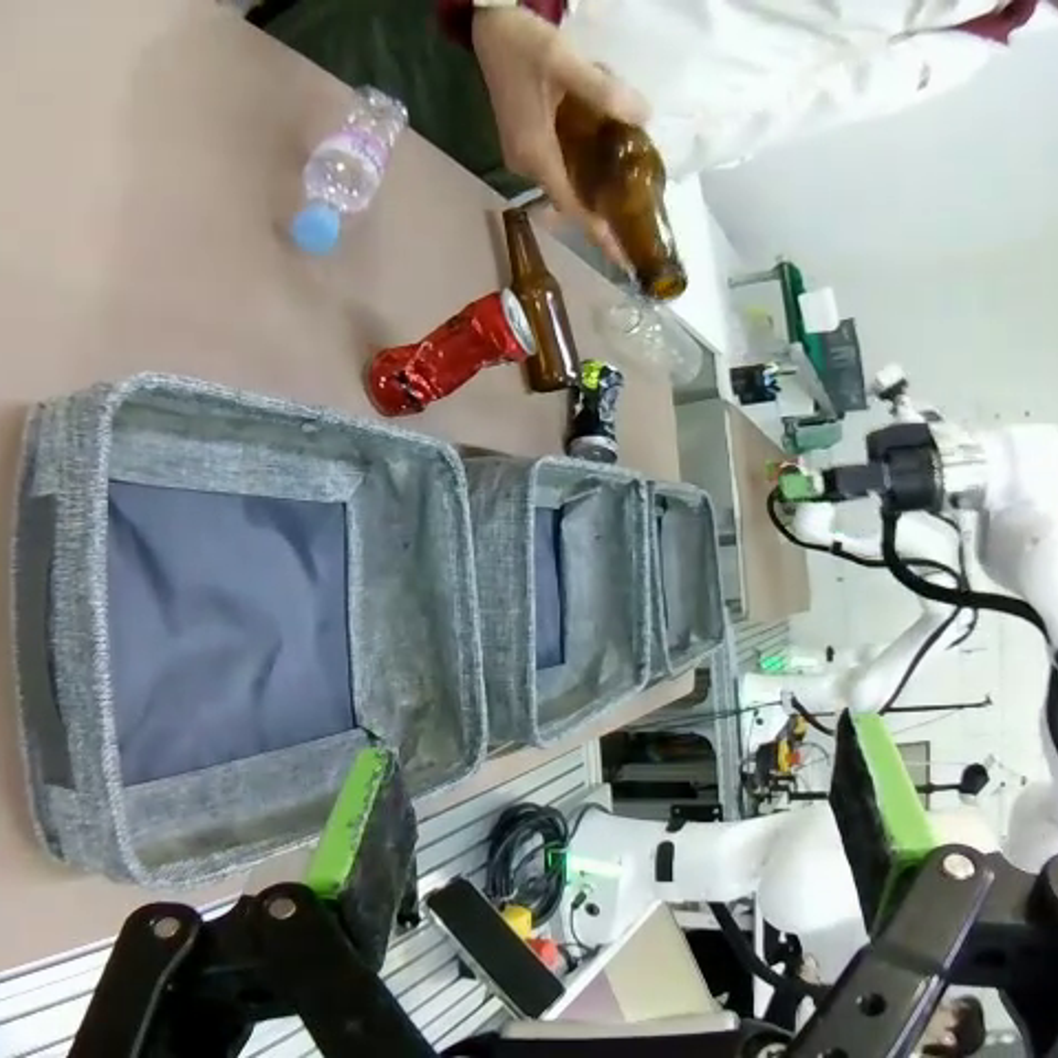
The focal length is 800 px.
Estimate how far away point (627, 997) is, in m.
1.04
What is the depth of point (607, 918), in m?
1.02
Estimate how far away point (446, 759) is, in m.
0.52
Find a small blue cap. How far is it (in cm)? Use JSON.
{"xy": [318, 221], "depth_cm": 50.1}
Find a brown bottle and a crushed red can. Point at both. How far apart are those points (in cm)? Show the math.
Brown bottle: at (558, 375), depth ≈ 80.3 cm
Crushed red can: at (406, 375), depth ≈ 57.3 cm
Difference across the image ≈ 14.3 cm
Depth difference = 80.3 - 57.3 = 23.0 cm
Distance = sqrt(difference across the image^2 + depth difference^2) = sqrt(14.3^2 + 23.0^2) = 27.1 cm
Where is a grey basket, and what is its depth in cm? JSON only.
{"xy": [157, 439], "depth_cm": 40.0}
